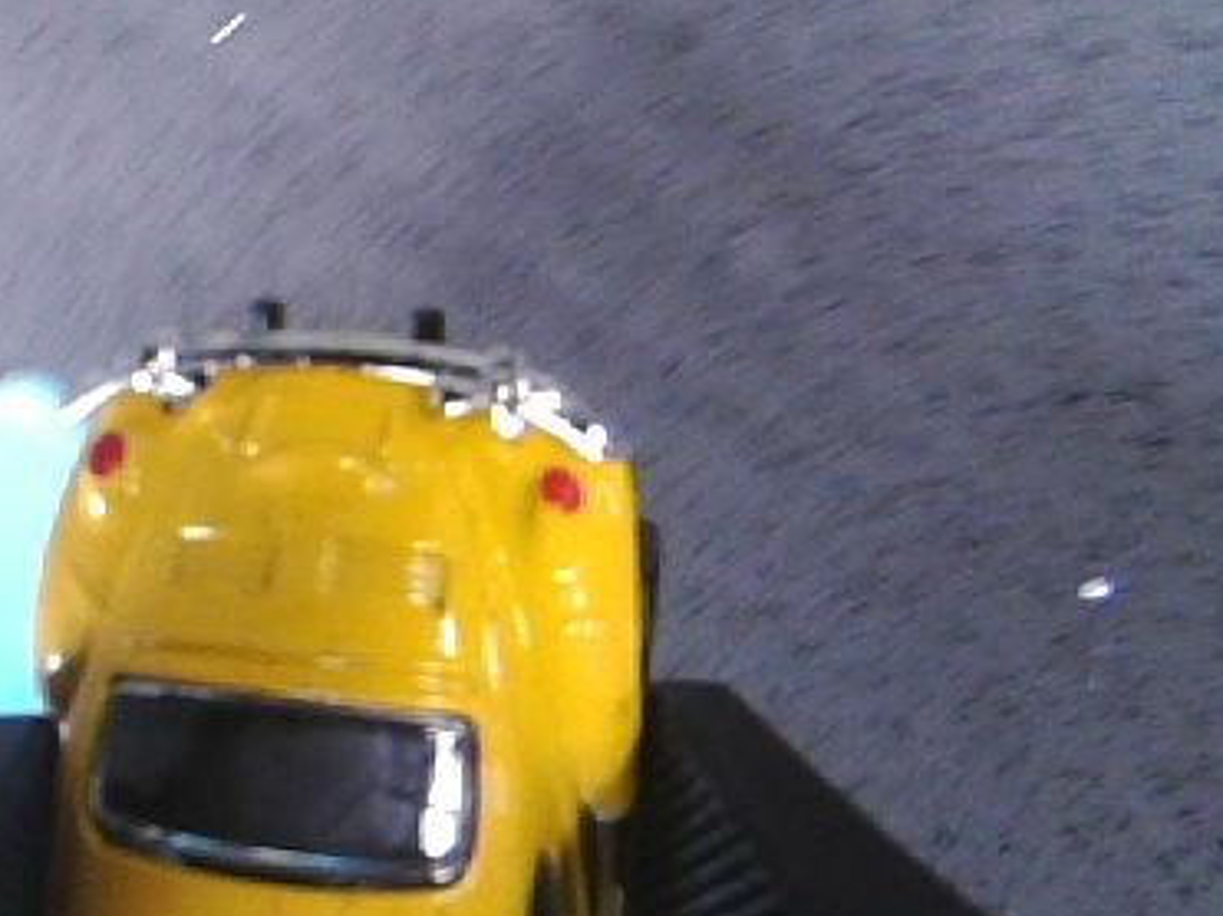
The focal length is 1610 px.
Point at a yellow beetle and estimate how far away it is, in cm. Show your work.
Location: (337, 640)
Endpoints: (61, 778), (632, 788)
Span in pixels = √((632 − 61)² + (788 − 778)²) = 571 px
True span ≈ 3.8 cm
Distance = focal length × true span / span in pixels = 1610 × 3.8 / 571 = 10.7 cm
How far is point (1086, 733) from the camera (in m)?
0.325
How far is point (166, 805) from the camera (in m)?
0.099
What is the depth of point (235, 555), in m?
0.103
